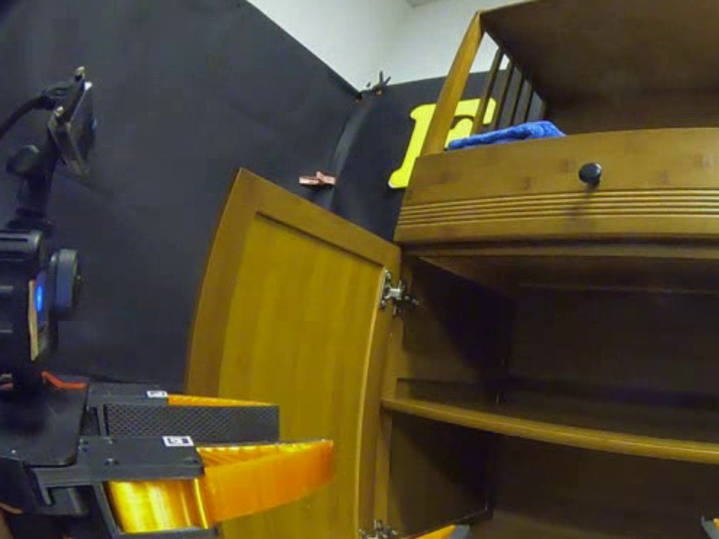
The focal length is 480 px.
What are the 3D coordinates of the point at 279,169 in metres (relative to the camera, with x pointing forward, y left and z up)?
(1.327, 0.251, 0.318)

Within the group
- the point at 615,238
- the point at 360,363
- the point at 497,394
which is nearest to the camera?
the point at 615,238

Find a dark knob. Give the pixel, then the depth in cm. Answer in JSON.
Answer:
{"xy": [590, 173], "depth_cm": 47.3}

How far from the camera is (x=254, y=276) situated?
503 mm

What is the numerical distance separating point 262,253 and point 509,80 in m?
0.827

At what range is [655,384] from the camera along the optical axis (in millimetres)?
628

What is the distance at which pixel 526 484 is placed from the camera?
76.1 cm

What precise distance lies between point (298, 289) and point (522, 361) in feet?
1.594

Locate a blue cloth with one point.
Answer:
(506, 134)

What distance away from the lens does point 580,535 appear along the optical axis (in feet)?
2.164

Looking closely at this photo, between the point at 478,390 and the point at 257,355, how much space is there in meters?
0.429

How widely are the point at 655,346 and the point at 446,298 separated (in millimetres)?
365

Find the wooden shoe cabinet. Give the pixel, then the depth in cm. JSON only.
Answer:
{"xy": [636, 208], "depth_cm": 43.0}

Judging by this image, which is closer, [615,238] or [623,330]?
[615,238]

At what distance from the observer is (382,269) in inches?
25.00

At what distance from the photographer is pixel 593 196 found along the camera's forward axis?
0.472m

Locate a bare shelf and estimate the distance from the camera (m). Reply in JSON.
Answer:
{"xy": [607, 435], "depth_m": 0.416}

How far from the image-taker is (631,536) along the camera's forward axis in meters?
0.597

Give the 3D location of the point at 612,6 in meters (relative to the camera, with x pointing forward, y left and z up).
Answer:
(0.691, -0.402, 0.606)

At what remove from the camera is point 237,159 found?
1.246 metres

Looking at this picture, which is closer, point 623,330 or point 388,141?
point 623,330
